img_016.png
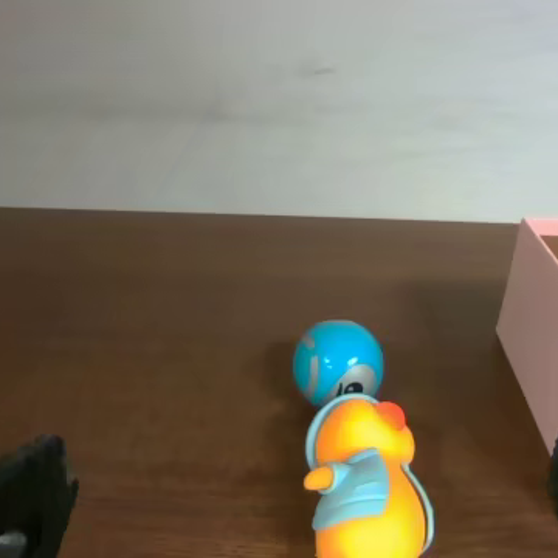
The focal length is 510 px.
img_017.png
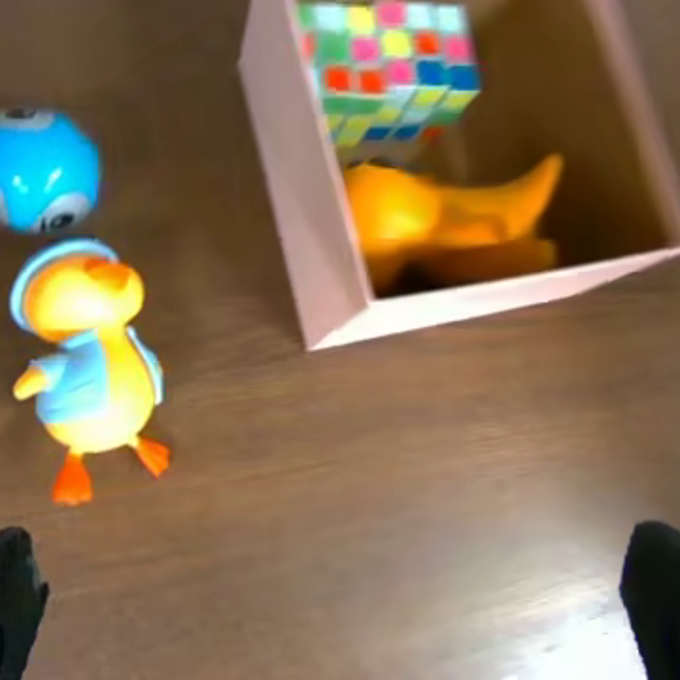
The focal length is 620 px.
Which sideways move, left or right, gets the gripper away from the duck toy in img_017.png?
Right.
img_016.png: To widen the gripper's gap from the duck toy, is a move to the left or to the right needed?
Left.
